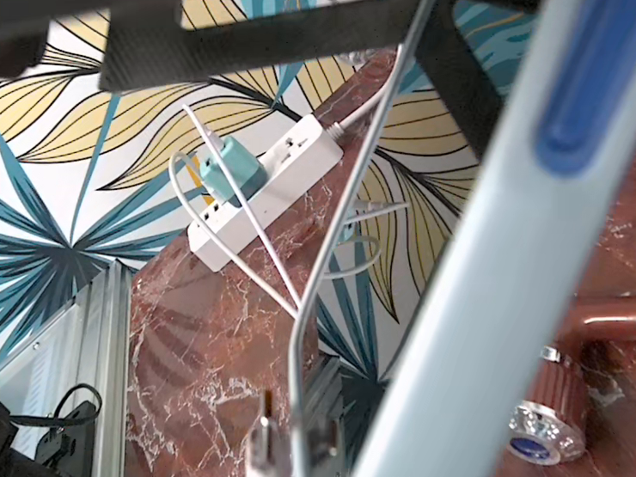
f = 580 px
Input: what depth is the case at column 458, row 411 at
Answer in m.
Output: 0.053 m
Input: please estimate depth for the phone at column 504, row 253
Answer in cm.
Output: 5.1 cm
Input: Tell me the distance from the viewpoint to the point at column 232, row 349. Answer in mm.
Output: 452 mm
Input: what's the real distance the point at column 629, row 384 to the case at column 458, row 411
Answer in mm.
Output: 248 mm
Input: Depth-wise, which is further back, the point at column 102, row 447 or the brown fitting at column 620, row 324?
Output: The point at column 102, row 447
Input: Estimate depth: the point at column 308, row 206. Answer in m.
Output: 0.505 m
